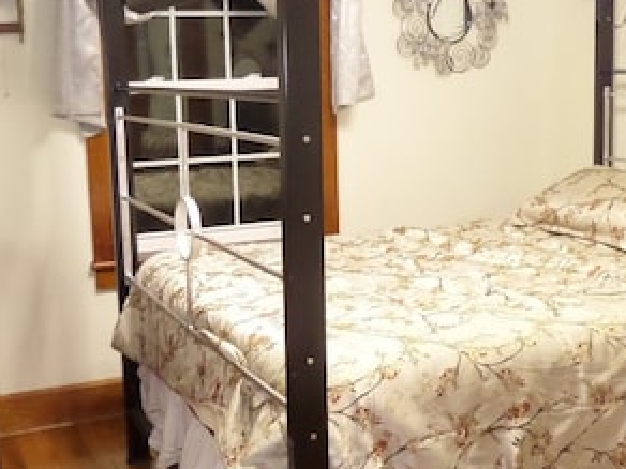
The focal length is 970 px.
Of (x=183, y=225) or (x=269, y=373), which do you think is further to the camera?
(x=183, y=225)

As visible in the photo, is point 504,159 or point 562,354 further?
point 504,159

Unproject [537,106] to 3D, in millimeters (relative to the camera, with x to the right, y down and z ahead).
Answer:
(944, -542, 4059)

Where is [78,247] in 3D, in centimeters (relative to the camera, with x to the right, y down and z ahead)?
(-82, 4, 343)

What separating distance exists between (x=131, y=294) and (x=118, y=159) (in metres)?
0.40

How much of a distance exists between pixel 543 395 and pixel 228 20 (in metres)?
2.12

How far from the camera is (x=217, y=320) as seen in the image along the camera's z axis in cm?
219

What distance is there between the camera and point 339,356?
6.18 ft

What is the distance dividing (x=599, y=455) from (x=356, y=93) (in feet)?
6.21

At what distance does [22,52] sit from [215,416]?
169cm

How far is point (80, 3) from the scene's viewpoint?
3.14 meters

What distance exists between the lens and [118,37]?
2.88 metres

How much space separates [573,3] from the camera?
387 cm

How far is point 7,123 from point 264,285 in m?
1.34

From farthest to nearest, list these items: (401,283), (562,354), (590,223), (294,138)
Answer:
(590,223) → (401,283) → (562,354) → (294,138)

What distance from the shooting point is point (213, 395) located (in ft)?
7.09

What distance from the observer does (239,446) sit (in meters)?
1.94

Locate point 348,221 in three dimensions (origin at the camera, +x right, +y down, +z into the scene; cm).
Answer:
(14, -5, 381)

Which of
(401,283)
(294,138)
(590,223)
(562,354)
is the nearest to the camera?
(294,138)

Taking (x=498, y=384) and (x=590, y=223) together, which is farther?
(x=590, y=223)

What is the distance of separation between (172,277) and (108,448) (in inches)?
38.0

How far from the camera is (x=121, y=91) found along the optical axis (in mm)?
2874

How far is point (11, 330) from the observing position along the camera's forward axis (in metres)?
3.41
